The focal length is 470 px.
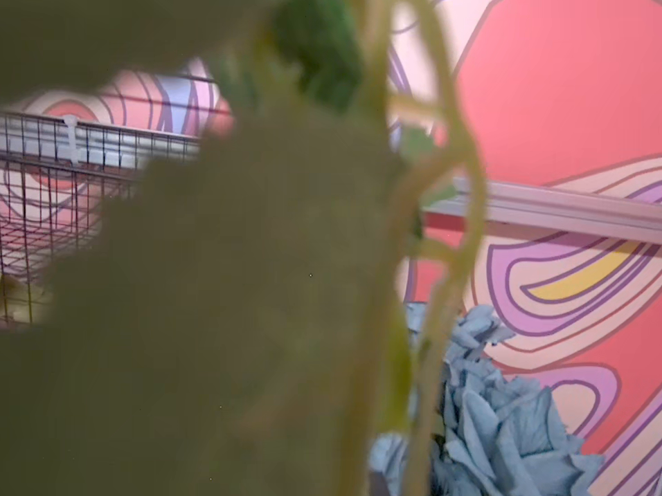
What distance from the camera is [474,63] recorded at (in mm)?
404

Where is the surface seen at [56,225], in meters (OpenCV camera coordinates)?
(-0.253, -0.021, 0.444)

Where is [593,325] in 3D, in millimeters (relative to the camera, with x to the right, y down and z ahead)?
(252, 69, 437)

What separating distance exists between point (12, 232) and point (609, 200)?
538mm

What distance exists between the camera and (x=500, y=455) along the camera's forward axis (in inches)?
6.97

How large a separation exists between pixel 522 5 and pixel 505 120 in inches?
3.59

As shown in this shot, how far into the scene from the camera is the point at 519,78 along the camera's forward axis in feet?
1.322

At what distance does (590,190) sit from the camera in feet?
1.368

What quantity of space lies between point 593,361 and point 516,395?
0.303 meters

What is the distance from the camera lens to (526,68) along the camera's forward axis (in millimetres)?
401

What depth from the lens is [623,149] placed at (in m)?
0.409

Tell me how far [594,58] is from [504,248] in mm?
175

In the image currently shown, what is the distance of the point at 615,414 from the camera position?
45.8 centimetres

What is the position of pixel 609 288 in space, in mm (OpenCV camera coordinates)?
(262, 35, 427)

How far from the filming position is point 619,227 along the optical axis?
0.385 metres

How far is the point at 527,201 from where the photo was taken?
15.15 inches
